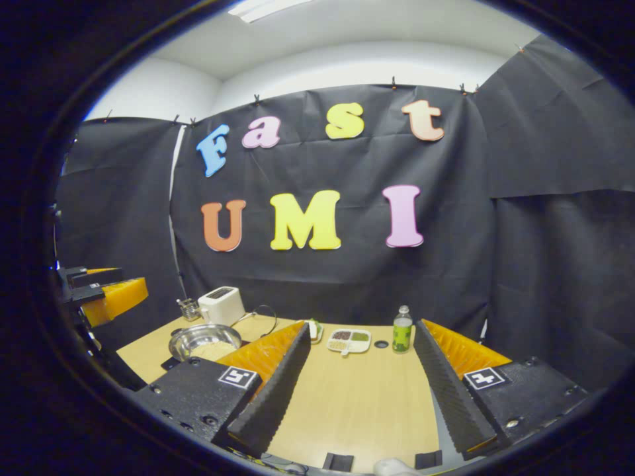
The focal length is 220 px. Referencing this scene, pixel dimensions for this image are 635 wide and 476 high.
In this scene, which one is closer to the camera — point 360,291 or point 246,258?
point 360,291

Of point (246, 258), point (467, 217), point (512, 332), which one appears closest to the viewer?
point (512, 332)

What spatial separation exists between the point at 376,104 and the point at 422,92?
0.301 metres

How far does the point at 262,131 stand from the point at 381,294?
1.212 metres

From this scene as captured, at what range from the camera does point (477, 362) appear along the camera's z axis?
0.068m

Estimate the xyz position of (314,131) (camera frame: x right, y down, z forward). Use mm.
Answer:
(-45, -659, 1039)

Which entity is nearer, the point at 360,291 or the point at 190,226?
the point at 360,291

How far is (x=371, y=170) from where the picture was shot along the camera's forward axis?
961mm

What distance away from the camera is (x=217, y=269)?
1176 mm

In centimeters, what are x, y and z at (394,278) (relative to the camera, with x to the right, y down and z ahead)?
(35.9, 22.0, 94.3)

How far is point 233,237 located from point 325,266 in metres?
0.552

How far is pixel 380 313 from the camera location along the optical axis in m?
0.970

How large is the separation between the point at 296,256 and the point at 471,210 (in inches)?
34.96

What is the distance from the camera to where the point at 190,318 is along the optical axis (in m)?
0.885

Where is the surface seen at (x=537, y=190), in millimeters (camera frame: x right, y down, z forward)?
(748, -207, 425)

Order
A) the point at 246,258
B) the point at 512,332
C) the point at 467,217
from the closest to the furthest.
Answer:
1. the point at 512,332
2. the point at 467,217
3. the point at 246,258

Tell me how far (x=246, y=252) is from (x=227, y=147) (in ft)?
2.463

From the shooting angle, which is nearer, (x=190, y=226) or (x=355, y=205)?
(x=355, y=205)

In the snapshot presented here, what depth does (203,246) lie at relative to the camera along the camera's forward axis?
119.7cm

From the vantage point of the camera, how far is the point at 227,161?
1160 mm

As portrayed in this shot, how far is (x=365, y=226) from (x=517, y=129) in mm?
882

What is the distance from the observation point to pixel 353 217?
3.270ft

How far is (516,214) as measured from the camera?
56.2cm
